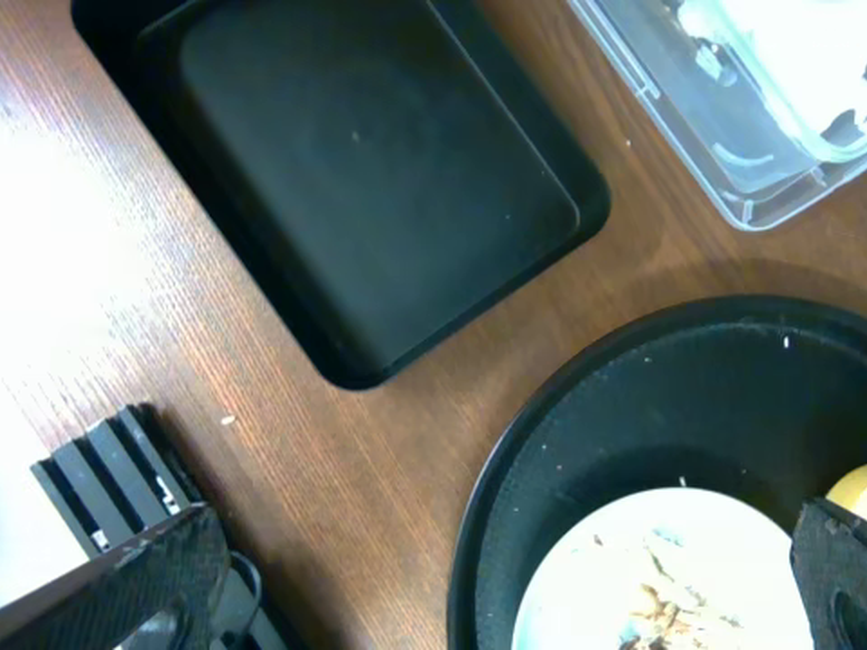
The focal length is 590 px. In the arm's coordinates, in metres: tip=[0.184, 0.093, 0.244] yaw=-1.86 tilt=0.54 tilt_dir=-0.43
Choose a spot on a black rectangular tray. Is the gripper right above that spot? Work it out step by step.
Black rectangular tray: at (387, 168)
Spot straight below the gripper: (476, 416)
Offset right in the image ≈ -0.056 m
Offset up in the image ≈ 0.149 m
Image right, in the arm's axes = (cos(yaw), sin(yaw)) = (cos(-1.86), sin(-1.86)) = (-0.285, -0.958)
Image up, in the arm's axes = (-sin(yaw), cos(yaw)) = (0.958, -0.285)
Move = offset right * image right + offset up * image up = -0.056 * (-0.285, -0.958) + 0.149 * (0.958, -0.285) = (0.159, 0.011) m
Goal = tip + move = (0.184, 0.093) + (0.159, 0.011) = (0.343, 0.104) m
Length of the move = sqrt(0.159^2 + 0.011^2) = 0.159 m
Lined up (within 0.02 m)? 0.159 >= 0.02, so no
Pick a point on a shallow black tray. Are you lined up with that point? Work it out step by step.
Shallow black tray: at (748, 394)
Spot straight below the gripper: (476, 416)
Offset right in the image ≈ 0.169 m
Offset up in the image ≈ 0.014 m
Image right, in the arm's axes = (cos(yaw), sin(yaw)) = (cos(-1.86), sin(-1.86)) = (-0.285, -0.958)
Image up, in the arm's axes = (-sin(yaw), cos(yaw)) = (0.958, -0.285)
Move = offset right * image right + offset up * image up = 0.169 * (-0.285, -0.958) + 0.014 * (0.958, -0.285) = (-0.035, -0.166) m
Goal = tip + move = (0.184, 0.093) + (-0.035, -0.166) = (0.149, -0.073) m
Length of the move = sqrt((-0.035)^2 + (-0.166)^2) = 0.170 m
Lined up (within 0.02 m)? 0.170 >= 0.02, so no
